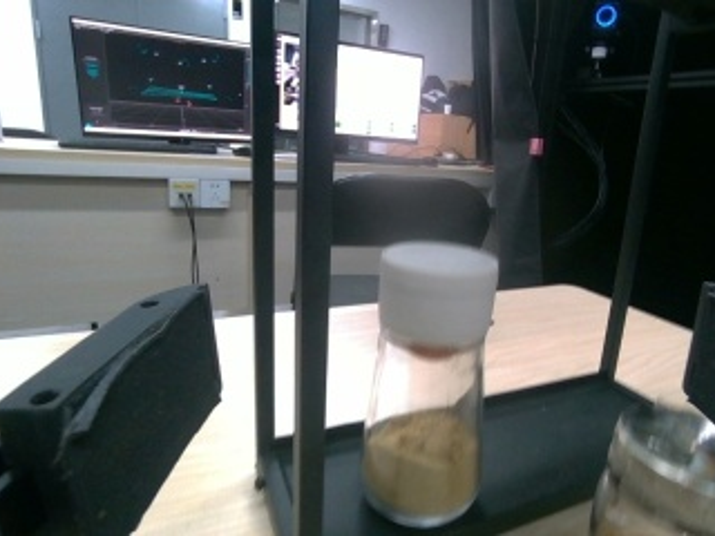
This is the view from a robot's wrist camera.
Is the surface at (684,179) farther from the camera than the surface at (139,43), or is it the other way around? The surface at (139,43), I'd say.
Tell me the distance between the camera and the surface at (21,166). Around 1.37 m.
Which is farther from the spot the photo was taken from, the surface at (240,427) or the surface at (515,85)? The surface at (515,85), by depth.
